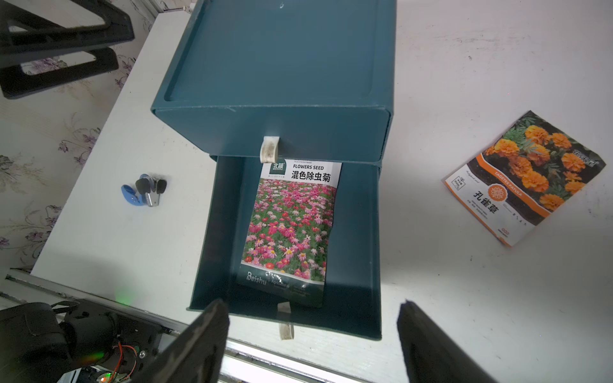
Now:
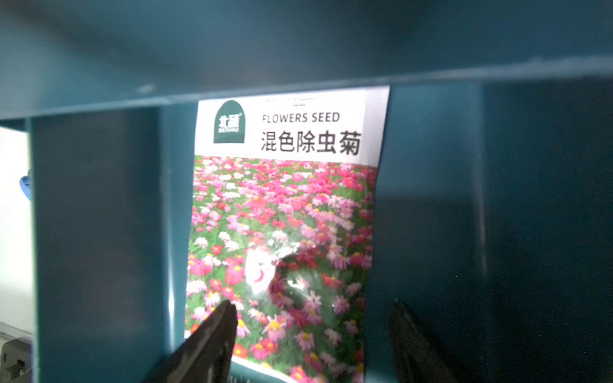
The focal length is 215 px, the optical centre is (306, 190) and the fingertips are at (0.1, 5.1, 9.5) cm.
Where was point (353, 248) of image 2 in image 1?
[324, 217]
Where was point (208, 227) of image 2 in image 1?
[261, 209]
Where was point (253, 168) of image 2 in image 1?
[287, 185]
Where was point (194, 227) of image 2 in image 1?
[254, 210]
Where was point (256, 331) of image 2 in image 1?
[279, 255]
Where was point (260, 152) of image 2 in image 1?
[290, 178]
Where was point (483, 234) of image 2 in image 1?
[371, 214]
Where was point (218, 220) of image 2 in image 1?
[267, 206]
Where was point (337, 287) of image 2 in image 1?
[317, 231]
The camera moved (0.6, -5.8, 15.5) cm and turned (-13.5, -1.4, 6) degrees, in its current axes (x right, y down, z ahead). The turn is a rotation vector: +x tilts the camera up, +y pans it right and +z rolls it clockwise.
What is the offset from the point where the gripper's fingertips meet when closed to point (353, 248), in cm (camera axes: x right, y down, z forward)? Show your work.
Same point in image 1: (324, 217)
Lens distortion: small
Corrected for the turn = (324, 217) rotated by (13.5, 1.4, -6) degrees = (329, 164)
Shift in y = 164 - 248 = -84 px
Pixels from centre = 164 - 190 = -26 px
Depth = (focal length · move down - pixels from centre · move ahead) / shift = (215 · (-5.8) - (-26) · 15.5) / (-84) = (-1247 - (-403)) / (-84) = -844 / (-84) = 10.0 cm
Right of the camera ≈ 2.2 cm
Down from the camera ≈ 2.5 cm
From the fingertips = (right, down, depth) - fingertips = (2.2, 2.5, 10.0) - (0.1, 5.1, 9.5) = (2.1, -2.6, 0.5) cm
Would closing now pinch that exact spot? no
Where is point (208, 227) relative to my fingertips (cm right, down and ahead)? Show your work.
Same point in image 1: (261, 209)
Lens distortion: small
Corrected for the turn = (261, 209) rotated by (13.5, 1.4, -6) degrees = (266, 163)
Shift in y = 163 - 227 = -64 px
Pixels from centre = 163 - 190 = -27 px
Depth = (focal length · move down - pixels from centre · move ahead) / shift = (215 · (-5.8) - (-27) · 15.5) / (-64) = (-1247 - (-418.5)) / (-64) = -828.5 / (-64) = 12.9 cm
Right of the camera ≈ -6.0 cm
Down from the camera ≈ 2.1 cm
From the fingertips = (right, down, depth) - fingertips = (-6.0, 2.1, 12.9) - (0.1, 5.1, 9.5) = (-6.1, -3.0, 3.4) cm
Would closing now pinch that exact spot? no
